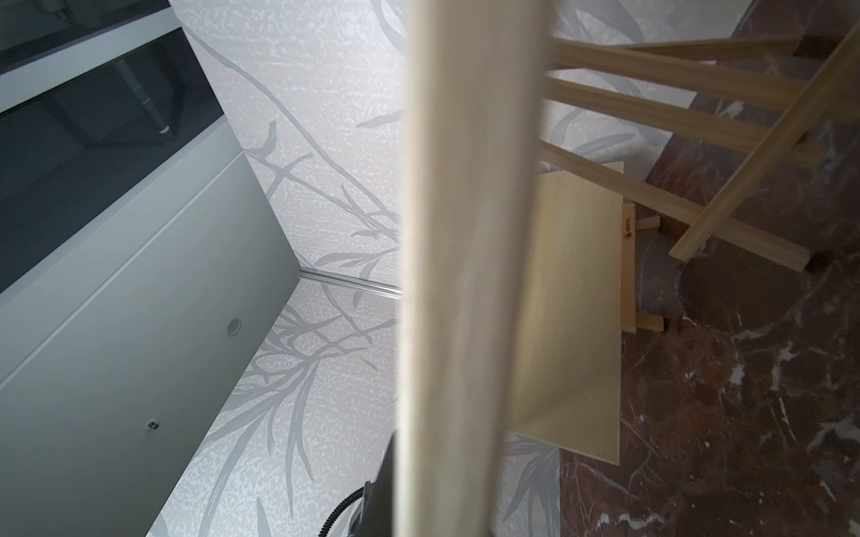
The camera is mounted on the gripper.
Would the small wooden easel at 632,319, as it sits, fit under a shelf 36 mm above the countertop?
no

